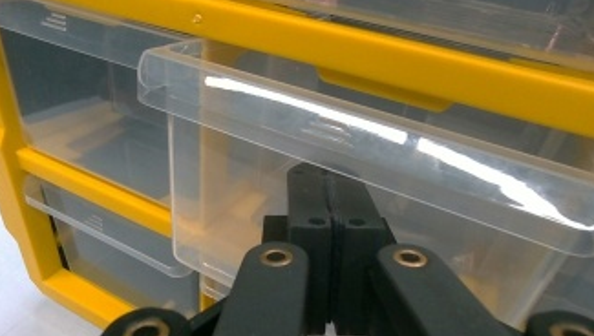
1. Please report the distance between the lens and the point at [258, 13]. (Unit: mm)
123 mm.
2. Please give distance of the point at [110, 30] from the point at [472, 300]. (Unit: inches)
5.8 in.
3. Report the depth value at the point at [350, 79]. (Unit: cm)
12.3 cm.
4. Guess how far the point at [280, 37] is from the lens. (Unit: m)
0.122 m.
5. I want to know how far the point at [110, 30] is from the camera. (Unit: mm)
146 mm.
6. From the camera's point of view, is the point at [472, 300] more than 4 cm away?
Yes.
